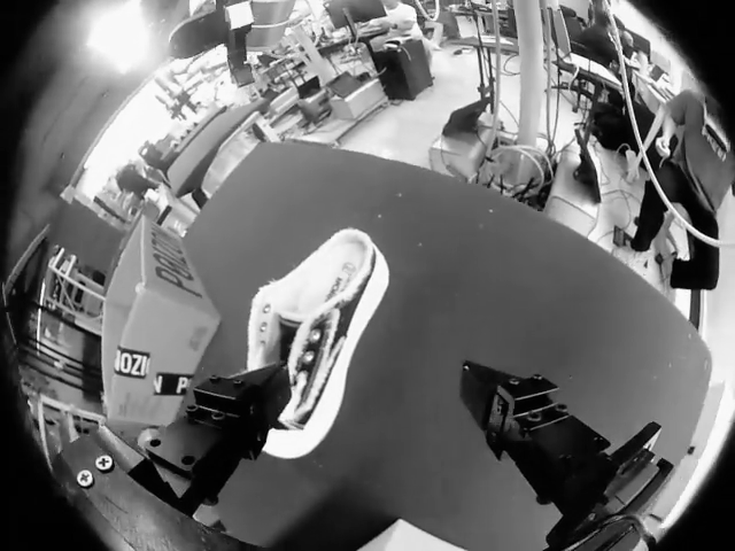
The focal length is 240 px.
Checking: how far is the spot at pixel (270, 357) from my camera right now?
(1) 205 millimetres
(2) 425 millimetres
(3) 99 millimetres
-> (1) 205 millimetres
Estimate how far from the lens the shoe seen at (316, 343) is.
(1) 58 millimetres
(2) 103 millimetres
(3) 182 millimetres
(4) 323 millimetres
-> (3) 182 millimetres
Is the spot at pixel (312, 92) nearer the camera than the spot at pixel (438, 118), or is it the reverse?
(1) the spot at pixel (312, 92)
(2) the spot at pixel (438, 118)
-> (2) the spot at pixel (438, 118)
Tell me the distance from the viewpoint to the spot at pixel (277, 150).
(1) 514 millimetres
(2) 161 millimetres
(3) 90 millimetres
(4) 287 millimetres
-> (1) 514 millimetres
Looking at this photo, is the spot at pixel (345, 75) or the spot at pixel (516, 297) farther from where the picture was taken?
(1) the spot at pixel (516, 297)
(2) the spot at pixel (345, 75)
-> (2) the spot at pixel (345, 75)
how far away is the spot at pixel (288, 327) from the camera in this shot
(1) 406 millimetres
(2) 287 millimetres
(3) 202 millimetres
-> (3) 202 millimetres
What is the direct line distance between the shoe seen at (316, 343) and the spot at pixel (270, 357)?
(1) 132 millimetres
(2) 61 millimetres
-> (2) 61 millimetres
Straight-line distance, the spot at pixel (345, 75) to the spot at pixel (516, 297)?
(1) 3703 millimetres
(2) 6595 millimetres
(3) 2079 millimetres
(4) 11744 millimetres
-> (3) 2079 millimetres
